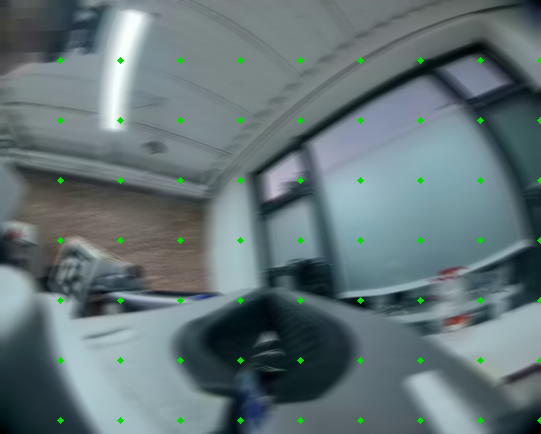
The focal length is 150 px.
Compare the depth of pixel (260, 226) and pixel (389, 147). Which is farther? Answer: Pixel (260, 226)
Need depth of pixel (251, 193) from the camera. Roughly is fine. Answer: 2.1 m
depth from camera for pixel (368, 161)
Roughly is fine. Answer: 1.1 m
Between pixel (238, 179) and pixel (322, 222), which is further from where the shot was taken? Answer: Pixel (238, 179)
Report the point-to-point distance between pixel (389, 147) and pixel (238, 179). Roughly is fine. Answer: 1.8 m
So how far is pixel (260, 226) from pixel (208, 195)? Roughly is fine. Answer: 1.2 m
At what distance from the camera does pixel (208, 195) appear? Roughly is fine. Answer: 2.5 m
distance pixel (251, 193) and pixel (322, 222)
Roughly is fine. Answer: 1.2 m
